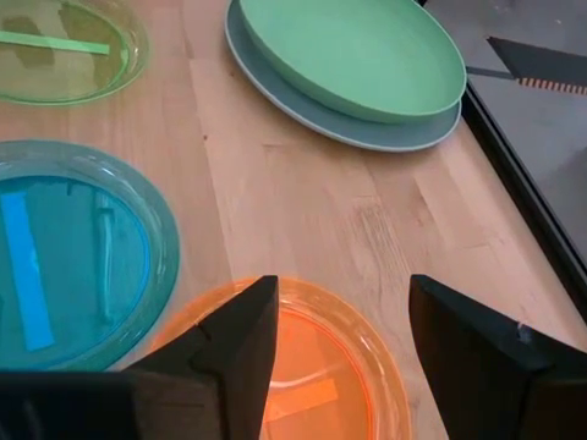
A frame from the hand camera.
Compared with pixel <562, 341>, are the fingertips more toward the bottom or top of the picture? top
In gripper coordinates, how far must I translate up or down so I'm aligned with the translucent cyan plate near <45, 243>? 0.036 m down
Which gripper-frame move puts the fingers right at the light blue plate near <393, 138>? 0.070 m to the right, 0.002 m up, 0.268 m forward
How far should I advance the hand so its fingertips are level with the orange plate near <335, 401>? ~0.089 m
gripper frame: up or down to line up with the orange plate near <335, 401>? down
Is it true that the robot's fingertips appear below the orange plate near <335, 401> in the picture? no
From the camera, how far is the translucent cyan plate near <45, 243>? ~0.229 m
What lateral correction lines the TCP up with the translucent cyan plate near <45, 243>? 0.161 m to the left
